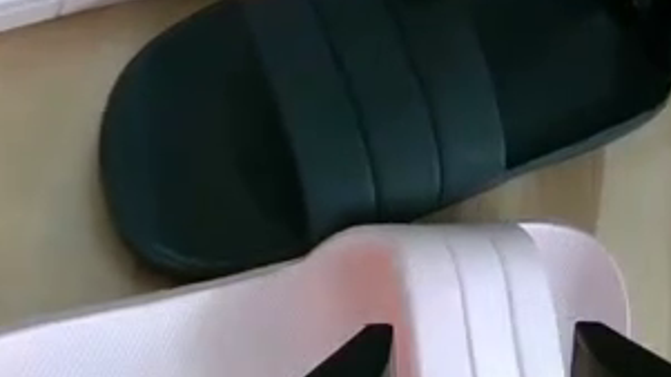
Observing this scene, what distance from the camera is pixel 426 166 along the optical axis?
0.24 m

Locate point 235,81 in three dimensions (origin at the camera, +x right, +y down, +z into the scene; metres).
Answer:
(-0.032, -0.035, 0.247)

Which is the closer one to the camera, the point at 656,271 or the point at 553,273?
the point at 553,273

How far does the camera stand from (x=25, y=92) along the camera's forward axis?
0.815 feet

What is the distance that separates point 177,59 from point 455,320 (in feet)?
0.41

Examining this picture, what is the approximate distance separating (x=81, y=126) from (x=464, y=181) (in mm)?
129

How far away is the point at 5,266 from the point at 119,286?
3.3 centimetres

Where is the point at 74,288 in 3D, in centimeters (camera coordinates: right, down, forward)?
(-8.0, 3.2, 23.5)

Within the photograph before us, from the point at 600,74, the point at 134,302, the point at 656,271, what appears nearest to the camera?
the point at 134,302

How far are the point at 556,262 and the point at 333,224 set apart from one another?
97 mm

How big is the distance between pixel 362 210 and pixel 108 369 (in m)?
0.09

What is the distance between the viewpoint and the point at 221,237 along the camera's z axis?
0.772 ft

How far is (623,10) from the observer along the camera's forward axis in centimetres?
26.3

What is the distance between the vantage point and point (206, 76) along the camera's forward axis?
246 mm

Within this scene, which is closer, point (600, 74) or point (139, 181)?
point (139, 181)

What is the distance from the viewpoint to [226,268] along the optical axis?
0.771 ft

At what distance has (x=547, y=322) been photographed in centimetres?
23.8

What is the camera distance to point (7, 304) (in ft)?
0.74

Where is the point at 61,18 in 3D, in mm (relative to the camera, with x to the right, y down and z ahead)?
(-91, -57, 260)

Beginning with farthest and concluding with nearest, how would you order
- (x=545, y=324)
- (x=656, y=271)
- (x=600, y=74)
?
(x=656, y=271) > (x=600, y=74) > (x=545, y=324)

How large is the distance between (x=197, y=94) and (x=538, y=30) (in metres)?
0.12

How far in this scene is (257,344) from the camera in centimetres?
22.5

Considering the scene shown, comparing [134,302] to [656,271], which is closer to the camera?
[134,302]
